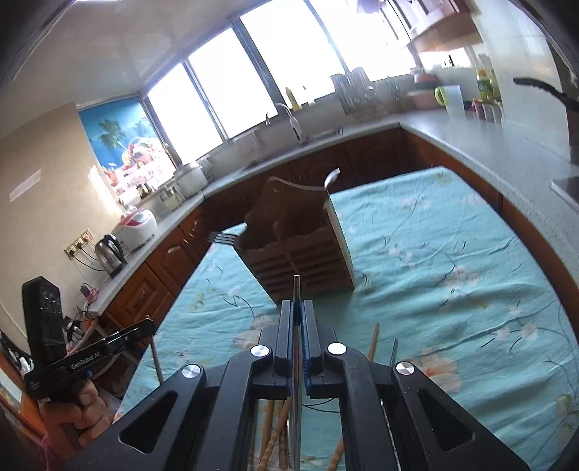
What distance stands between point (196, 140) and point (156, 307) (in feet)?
5.895

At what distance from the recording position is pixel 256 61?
1.452 m

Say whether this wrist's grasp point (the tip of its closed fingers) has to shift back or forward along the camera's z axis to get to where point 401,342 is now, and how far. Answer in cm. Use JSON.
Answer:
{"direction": "forward", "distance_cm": 9.8}

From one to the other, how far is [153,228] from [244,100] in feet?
4.620

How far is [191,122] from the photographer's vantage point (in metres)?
1.892

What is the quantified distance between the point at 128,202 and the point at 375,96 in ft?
6.729

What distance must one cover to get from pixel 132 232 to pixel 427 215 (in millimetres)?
1431

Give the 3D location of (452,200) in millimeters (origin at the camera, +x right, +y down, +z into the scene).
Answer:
(338, -101, 381)

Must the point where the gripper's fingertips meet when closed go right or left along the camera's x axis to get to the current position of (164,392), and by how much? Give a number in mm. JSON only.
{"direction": "left", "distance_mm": 42}

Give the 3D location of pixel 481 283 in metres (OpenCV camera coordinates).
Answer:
(0.254, 0.048, 0.220)

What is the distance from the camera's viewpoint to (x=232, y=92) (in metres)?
1.678

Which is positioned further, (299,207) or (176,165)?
(176,165)

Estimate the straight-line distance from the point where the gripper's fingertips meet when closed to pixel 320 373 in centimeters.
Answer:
6.0

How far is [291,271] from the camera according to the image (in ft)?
1.082

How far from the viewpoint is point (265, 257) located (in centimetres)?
32.0

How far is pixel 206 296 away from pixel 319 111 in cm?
161.8

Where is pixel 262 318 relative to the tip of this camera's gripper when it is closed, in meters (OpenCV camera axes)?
(-0.055, 0.083, 0.236)

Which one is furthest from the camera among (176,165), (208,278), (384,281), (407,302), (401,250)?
(176,165)

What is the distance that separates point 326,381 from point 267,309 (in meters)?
0.323

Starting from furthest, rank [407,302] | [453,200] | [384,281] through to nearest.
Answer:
[453,200] → [384,281] → [407,302]

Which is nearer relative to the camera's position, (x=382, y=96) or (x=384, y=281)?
(x=384, y=281)

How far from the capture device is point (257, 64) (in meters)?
1.466

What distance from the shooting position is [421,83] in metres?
1.033

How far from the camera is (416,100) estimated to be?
110.7 cm

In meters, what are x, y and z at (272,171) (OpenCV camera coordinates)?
(-0.136, -0.481, 1.349)

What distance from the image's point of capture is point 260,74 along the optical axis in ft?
4.999

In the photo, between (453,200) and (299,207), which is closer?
(299,207)
